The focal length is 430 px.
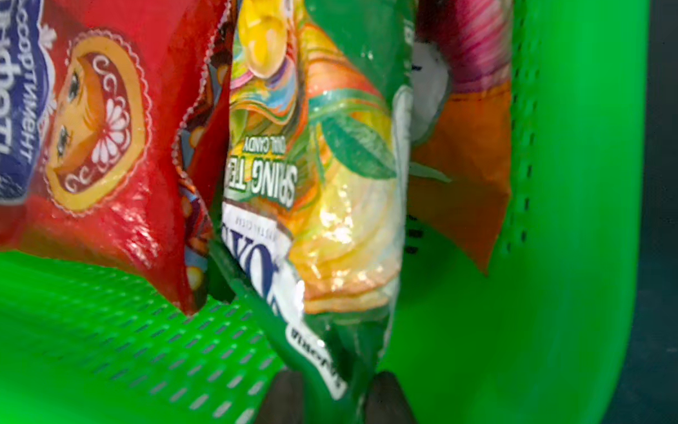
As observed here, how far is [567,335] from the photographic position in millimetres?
97

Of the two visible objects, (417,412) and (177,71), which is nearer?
(417,412)

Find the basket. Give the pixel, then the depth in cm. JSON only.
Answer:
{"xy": [582, 209], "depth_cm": 9.7}

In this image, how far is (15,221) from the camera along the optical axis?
0.185 metres

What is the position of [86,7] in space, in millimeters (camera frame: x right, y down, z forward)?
(-102, -77, 162)

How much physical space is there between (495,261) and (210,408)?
0.091 m

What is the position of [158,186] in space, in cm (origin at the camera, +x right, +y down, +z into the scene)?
(-6.4, -0.9, 15.0)

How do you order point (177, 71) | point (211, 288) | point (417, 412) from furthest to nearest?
point (211, 288), point (177, 71), point (417, 412)

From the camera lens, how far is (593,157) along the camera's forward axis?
0.312 ft

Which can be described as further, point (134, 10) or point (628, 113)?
point (134, 10)

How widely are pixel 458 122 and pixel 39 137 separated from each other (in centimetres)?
16.7

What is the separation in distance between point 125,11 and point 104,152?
0.052 metres

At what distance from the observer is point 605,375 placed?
9.1 cm

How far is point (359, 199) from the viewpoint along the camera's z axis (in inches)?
3.36

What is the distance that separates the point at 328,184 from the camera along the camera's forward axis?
8.6 centimetres

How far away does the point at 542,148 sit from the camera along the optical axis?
0.107m

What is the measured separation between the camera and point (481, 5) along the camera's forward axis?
0.119 m

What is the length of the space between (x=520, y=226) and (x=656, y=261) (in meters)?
0.092
